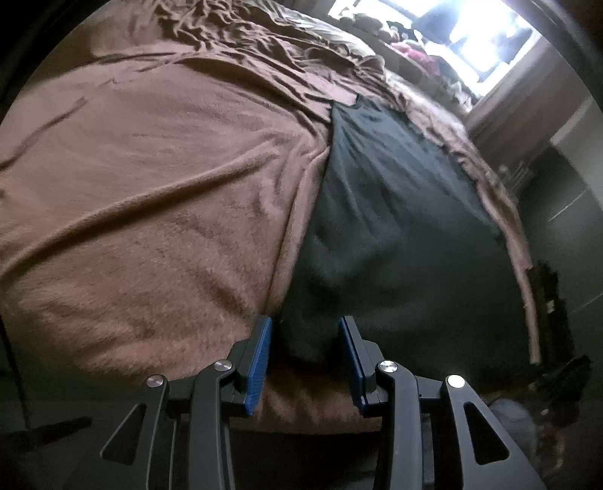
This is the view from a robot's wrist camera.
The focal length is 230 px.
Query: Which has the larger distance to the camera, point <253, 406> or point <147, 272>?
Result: Point <147, 272> sits farther back.
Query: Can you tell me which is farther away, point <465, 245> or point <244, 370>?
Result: That would be point <465, 245>.
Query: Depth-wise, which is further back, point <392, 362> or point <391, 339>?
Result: Point <391, 339>, it's more distant.
